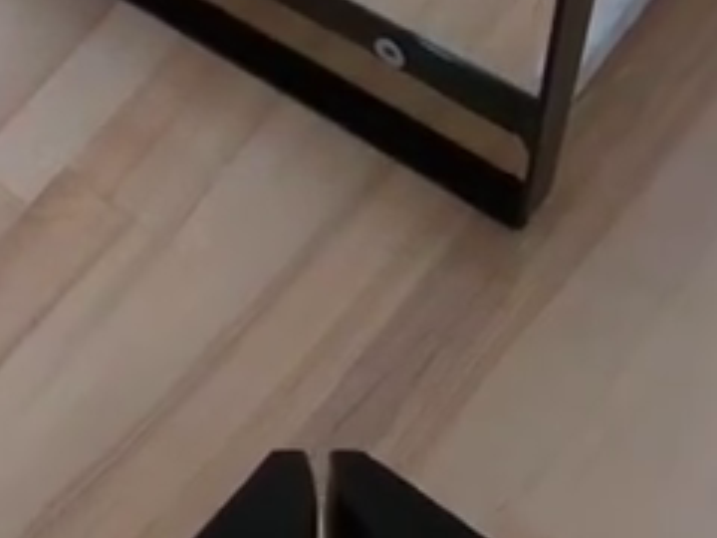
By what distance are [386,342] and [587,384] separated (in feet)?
0.149

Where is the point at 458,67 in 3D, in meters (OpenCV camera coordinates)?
(0.019, -0.041, 0.204)

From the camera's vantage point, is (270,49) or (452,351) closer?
(452,351)

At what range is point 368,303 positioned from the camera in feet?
0.765

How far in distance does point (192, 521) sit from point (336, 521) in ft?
0.442

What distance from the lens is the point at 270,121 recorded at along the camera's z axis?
0.255m

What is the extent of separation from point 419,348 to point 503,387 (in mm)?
21

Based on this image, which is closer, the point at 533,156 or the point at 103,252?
the point at 533,156

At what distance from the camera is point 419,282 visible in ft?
0.770

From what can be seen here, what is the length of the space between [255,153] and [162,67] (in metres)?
0.039

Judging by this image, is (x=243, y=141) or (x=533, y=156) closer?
(x=533, y=156)

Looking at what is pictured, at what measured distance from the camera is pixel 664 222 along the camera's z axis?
23.7 cm

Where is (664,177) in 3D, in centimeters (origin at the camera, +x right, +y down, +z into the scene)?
(7.1, -2.1, 24.2)

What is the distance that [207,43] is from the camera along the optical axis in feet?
0.872

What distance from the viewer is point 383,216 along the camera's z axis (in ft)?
0.795

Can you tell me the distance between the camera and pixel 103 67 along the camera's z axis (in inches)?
10.47

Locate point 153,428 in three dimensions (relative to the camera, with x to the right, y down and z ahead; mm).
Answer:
(-49, 38, 223)

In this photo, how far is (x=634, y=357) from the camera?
22.5 centimetres

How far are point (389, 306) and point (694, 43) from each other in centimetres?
10.2

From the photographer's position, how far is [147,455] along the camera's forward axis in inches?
8.69

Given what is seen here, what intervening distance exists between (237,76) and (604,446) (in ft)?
0.435
